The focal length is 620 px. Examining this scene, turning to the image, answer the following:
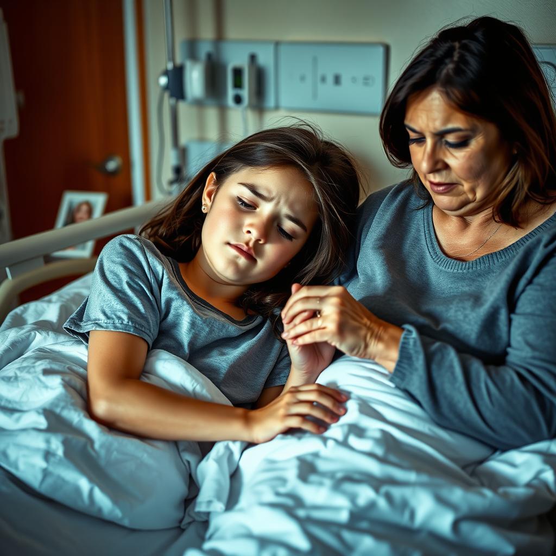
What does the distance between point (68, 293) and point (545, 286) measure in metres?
1.13

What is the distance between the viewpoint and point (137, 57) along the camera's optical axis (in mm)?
2305

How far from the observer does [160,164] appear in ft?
7.72

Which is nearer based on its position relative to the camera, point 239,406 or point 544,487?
point 544,487

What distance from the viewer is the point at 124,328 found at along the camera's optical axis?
3.71 feet

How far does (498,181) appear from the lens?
3.68ft

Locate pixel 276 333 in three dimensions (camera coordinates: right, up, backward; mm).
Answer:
(-4, -122, -1368)

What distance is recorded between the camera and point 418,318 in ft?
3.66

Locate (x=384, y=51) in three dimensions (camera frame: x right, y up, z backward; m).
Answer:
(0.31, 0.65, -1.79)

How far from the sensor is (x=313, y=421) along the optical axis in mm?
1070

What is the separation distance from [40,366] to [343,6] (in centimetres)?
136

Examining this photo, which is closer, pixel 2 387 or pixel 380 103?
pixel 2 387

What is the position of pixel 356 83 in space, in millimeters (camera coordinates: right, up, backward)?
(236, 586, -1865)

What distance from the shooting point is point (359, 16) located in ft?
5.99

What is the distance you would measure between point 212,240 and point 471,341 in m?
0.55

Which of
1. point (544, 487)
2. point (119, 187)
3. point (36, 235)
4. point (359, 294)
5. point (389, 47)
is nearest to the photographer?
point (544, 487)

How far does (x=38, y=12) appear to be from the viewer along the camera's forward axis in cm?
216

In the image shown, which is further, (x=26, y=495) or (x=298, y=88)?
(x=298, y=88)

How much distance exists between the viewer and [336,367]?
120 cm

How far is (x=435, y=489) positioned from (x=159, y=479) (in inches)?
17.3

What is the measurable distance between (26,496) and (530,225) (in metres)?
0.98

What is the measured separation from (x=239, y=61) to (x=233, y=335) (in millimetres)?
1115

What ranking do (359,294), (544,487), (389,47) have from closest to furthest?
(544,487) < (359,294) < (389,47)
